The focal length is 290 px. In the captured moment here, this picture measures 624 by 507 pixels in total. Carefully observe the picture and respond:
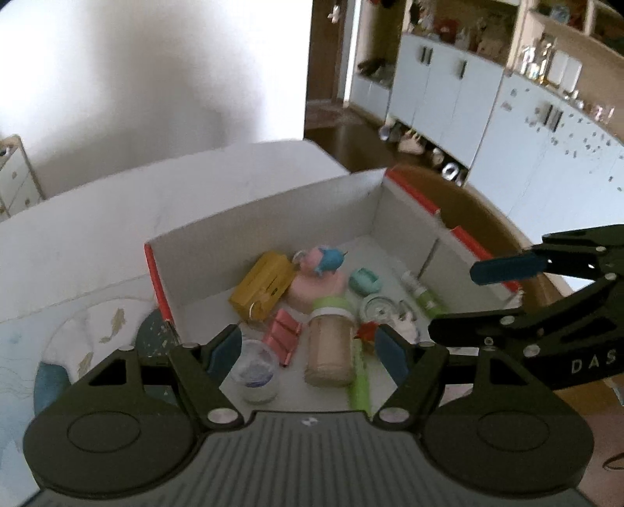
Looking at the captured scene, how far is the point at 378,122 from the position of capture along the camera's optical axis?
92.75 inches

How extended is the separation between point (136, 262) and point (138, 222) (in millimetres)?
85

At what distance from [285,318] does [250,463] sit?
24.9 centimetres

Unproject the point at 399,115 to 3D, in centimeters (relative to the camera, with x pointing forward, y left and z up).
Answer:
(206.7, -72.2, 115.8)

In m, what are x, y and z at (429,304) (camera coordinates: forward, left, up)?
(0.325, -0.143, -0.055)

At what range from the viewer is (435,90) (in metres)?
1.661

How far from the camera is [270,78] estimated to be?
39.79 inches

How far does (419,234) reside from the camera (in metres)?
0.322

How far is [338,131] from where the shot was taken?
233.7 cm

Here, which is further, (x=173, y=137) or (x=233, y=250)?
(x=173, y=137)

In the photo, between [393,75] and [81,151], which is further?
[393,75]

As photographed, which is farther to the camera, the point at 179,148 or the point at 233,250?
the point at 179,148

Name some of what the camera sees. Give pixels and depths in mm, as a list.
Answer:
- box (273, 218): 298 mm

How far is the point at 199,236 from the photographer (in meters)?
0.255

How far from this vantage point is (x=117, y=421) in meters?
0.048

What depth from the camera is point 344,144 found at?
7.181 ft

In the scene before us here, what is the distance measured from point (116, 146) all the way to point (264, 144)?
32.88 inches

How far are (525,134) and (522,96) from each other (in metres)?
0.231
